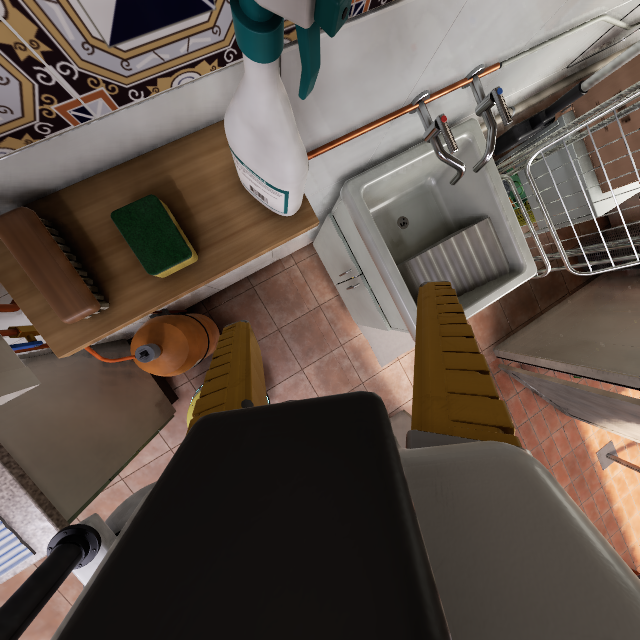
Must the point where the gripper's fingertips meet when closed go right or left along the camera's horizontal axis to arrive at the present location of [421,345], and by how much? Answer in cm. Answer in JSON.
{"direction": "right", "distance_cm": 3.3}

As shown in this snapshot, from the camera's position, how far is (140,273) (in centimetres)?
33.8

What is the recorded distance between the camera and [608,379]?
1262 mm

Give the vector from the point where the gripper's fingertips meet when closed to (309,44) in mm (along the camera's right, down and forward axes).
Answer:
(-16, -166, -32)

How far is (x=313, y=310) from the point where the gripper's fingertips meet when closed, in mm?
1470

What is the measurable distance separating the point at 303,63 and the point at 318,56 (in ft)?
0.037

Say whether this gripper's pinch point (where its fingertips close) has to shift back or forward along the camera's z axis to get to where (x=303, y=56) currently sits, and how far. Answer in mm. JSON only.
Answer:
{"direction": "back", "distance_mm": 25}

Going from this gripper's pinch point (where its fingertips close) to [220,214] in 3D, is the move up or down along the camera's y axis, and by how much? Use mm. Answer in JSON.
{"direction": "up", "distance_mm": 163}

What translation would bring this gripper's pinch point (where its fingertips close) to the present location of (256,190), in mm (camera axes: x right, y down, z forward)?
(-100, -183, 153)

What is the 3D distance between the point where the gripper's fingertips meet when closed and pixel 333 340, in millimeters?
1516

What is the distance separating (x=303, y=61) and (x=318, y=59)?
12 mm

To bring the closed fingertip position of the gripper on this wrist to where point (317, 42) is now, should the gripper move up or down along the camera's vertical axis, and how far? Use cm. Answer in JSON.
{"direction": "up", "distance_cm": 17.2}

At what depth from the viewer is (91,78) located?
0.753 feet

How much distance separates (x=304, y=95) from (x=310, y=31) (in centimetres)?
3.6

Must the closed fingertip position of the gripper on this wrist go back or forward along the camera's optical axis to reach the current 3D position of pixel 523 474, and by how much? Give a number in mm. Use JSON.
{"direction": "back", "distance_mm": 132}

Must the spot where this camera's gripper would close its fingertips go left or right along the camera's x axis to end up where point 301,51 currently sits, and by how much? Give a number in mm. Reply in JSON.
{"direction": "left", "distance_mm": 21}

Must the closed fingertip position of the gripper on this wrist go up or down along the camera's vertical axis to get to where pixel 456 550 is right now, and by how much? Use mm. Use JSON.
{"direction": "down", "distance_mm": 33}

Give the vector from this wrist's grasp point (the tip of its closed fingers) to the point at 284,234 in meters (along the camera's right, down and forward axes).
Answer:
(-0.068, -0.139, 0.202)

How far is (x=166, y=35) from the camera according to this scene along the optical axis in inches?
9.01

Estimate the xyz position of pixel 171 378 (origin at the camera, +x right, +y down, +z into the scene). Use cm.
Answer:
(-98.1, 38.6, 149.6)
